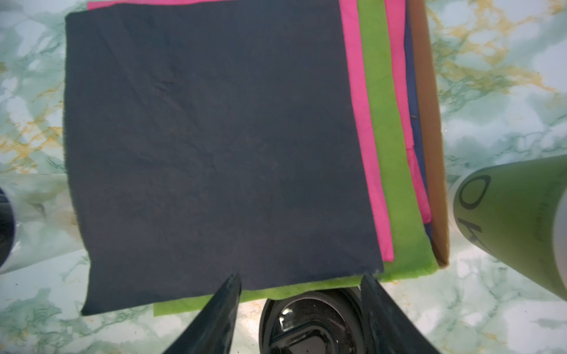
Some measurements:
- Would light from a torch held at the lids at (309, 324) have to travel right or left across the picture to reach the green cup at (515, 223)?
- right
- If the lids at (309, 324) is tapped gently on its right side as the camera sees it, so it shifts a bit, are the green cup at (515, 223) and the lids at (309, 324) further apart or closer together afterwards?
- further apart
